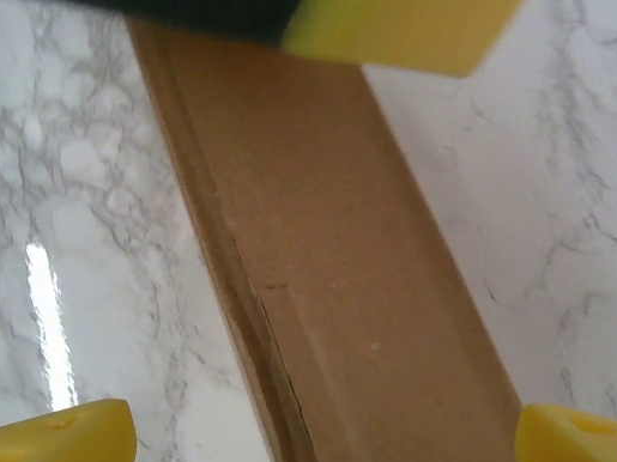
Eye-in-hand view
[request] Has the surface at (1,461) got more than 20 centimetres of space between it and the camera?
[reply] Nope
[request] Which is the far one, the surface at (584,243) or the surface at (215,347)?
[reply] The surface at (584,243)
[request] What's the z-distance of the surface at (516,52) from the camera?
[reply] Approximately 34.9 centimetres
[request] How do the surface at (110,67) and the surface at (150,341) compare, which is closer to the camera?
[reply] The surface at (150,341)
